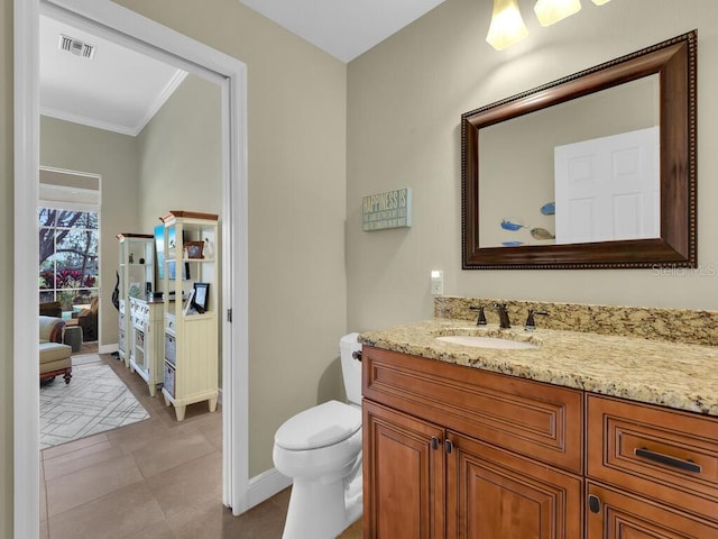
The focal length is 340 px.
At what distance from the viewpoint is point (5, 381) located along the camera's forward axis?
119 centimetres

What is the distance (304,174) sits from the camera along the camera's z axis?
2.08 metres

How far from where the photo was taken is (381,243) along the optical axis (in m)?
2.09

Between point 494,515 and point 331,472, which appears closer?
point 494,515

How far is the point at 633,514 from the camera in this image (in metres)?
0.75

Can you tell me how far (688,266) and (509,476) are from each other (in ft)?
3.01

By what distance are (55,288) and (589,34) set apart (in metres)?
6.78

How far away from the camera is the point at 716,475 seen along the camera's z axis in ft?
2.15

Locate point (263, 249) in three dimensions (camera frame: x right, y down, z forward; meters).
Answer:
(-0.53, -0.11, 1.89)

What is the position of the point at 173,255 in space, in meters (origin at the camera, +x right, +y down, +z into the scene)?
(-1.68, -0.13, 3.12)

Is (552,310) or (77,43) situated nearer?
(552,310)

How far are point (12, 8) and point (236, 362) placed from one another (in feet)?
5.22

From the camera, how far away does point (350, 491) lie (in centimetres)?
184

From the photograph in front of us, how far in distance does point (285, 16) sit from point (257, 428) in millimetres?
2249

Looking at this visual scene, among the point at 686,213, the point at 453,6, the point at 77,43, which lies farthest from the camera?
the point at 77,43

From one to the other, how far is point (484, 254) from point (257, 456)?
5.20ft

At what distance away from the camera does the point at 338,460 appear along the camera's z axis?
1.48 m

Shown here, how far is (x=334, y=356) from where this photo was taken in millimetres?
2281

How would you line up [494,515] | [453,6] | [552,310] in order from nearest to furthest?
[494,515] < [552,310] < [453,6]

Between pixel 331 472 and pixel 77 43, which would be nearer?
pixel 331 472

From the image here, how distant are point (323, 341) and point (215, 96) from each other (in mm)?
2443

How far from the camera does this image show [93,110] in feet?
14.6

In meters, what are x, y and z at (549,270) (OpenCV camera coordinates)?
(0.80, 0.00, 1.46)
